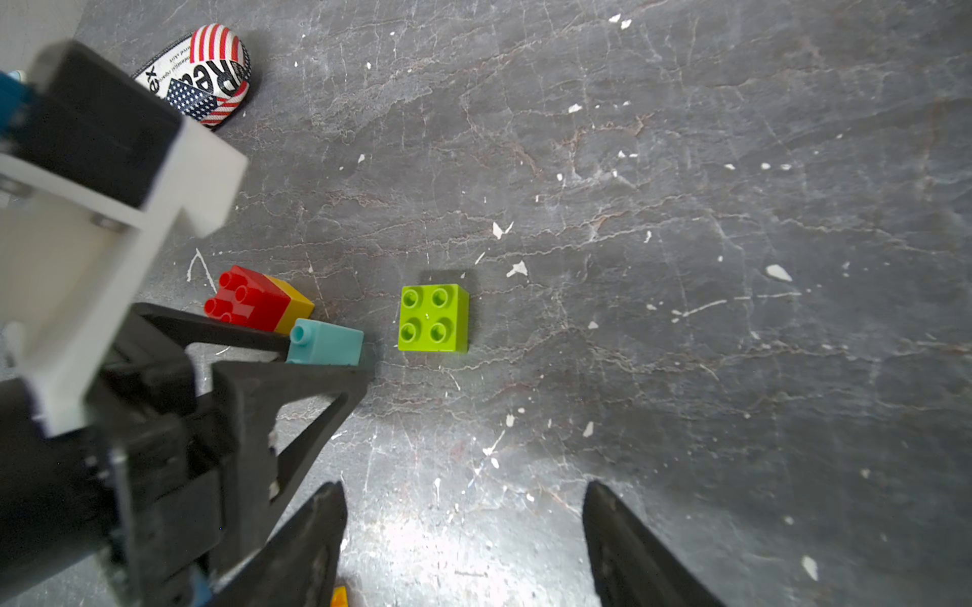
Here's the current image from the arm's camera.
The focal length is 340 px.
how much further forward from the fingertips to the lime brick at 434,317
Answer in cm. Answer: 8.6
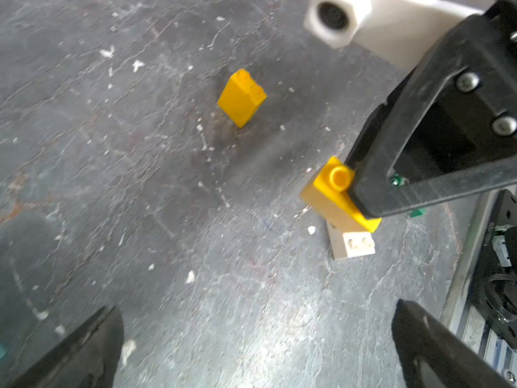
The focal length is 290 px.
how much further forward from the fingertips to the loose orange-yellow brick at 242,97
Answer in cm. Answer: 17.4
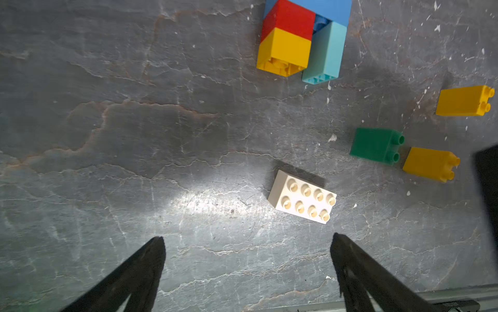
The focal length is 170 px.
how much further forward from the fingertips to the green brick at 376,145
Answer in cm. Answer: 9.6
